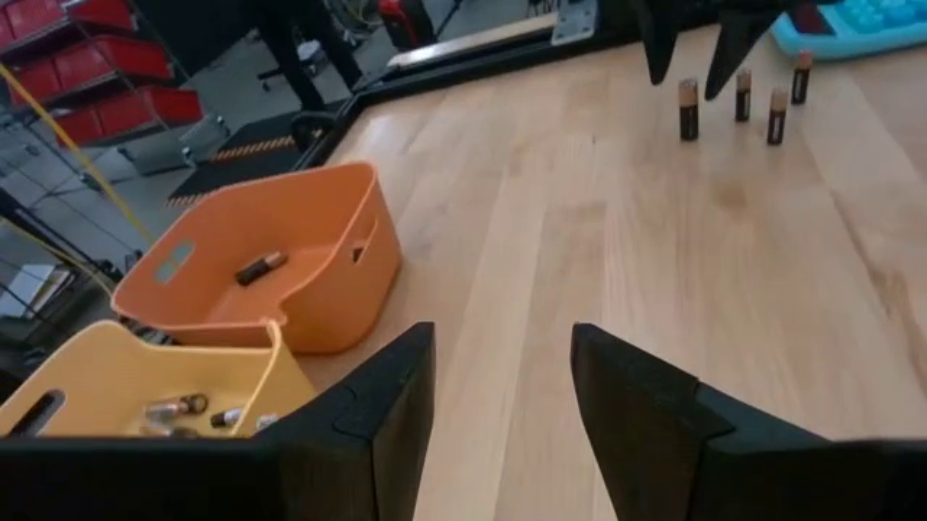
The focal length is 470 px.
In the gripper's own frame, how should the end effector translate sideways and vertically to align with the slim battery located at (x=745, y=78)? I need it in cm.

20.2 centimetres right / 6.9 centimetres up

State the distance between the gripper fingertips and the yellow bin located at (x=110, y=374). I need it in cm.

36.2 centimetres

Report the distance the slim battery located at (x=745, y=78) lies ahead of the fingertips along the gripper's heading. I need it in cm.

28.9 centimetres

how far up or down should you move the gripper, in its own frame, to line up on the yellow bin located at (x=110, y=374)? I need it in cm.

13.6 centimetres down

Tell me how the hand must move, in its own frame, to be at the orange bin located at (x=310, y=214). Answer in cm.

15.0 centimetres left / 4.4 centimetres down / 30.9 centimetres forward

